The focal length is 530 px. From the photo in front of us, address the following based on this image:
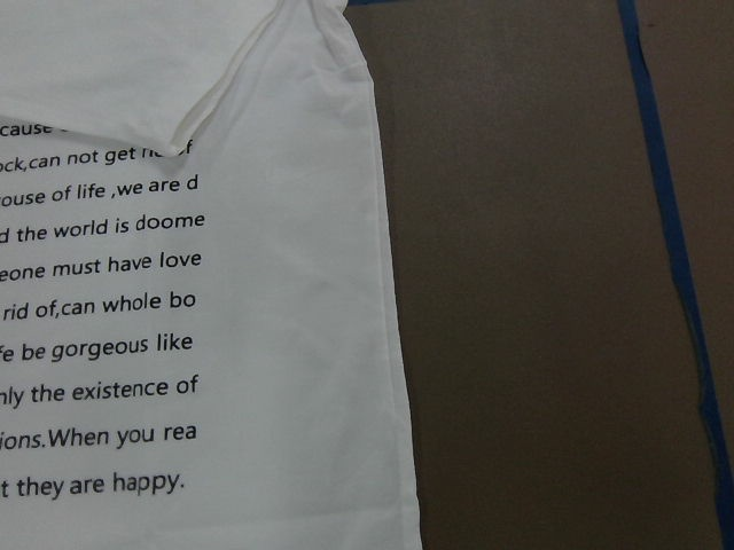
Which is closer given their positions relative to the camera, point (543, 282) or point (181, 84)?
point (543, 282)

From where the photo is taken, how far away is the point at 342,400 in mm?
263

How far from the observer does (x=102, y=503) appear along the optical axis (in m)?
0.258

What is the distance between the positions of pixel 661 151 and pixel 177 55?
0.935 feet

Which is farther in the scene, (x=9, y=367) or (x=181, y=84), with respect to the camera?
(x=181, y=84)

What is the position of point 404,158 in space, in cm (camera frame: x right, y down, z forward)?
(2.0, -6.5, 29.8)

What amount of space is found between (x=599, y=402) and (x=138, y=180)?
27.4cm

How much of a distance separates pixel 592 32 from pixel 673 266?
146mm

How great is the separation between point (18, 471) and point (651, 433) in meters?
0.310

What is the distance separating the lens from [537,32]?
0.314m

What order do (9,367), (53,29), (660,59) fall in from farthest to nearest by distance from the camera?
(53,29)
(660,59)
(9,367)

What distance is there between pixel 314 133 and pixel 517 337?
0.523 ft

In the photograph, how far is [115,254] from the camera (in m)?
0.292

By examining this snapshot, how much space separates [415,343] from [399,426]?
0.042 m

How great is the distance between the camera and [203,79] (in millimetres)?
315

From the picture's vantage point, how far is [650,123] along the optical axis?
29.4 centimetres

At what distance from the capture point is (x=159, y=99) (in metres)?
0.308

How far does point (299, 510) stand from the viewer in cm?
25.1

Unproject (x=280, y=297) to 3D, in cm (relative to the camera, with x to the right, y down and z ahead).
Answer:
(-4.6, 1.3, 28.0)

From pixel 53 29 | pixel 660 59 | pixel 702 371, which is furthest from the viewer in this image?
pixel 53 29

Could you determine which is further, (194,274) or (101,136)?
(101,136)

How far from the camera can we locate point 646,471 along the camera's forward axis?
9.72 inches

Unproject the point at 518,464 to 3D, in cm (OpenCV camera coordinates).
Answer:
(7.1, 9.1, 25.1)
